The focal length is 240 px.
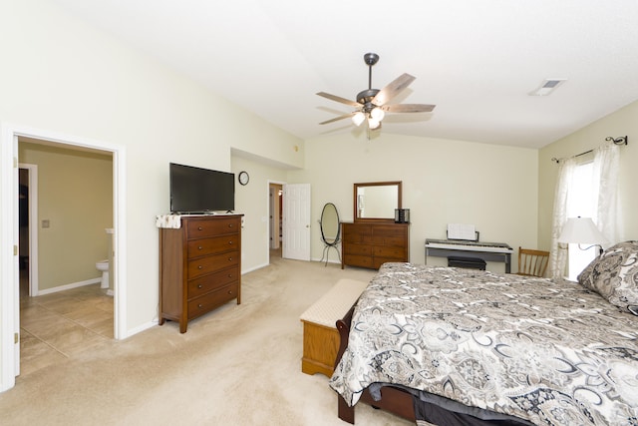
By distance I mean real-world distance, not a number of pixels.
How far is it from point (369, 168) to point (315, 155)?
145 centimetres

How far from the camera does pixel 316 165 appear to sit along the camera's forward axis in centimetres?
612

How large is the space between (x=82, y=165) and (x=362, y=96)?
480 cm

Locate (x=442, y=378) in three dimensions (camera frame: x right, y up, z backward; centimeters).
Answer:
(68, -91, -132)

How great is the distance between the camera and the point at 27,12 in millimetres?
1867

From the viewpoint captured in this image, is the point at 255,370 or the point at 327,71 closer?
the point at 255,370

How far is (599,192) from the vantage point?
8.31 ft

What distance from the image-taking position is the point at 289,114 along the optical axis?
14.4ft

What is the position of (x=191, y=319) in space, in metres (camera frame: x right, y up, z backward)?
(-1.49, -1.25, -2.82)

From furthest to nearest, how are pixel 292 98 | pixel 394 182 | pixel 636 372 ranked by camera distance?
pixel 394 182 → pixel 292 98 → pixel 636 372

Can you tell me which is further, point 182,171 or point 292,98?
point 292,98

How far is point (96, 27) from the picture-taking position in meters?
2.28

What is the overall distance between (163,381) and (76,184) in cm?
399

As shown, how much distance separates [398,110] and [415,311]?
1821mm

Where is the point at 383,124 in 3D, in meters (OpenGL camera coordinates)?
(1.22, 1.69, -4.59)

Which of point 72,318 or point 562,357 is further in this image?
point 72,318

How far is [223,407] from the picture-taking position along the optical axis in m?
1.65

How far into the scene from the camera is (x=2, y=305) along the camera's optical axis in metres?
1.77

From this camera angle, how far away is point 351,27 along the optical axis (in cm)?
198

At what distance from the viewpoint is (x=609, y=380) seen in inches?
42.6

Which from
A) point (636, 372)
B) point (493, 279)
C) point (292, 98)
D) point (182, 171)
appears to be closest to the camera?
point (636, 372)

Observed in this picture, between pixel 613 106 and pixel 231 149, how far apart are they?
4.70m

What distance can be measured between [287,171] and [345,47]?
4321 millimetres
